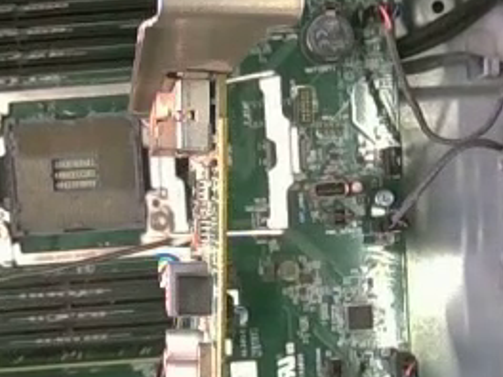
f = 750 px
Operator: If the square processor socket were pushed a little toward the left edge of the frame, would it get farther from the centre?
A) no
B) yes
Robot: B)
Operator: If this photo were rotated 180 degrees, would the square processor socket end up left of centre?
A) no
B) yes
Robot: A)
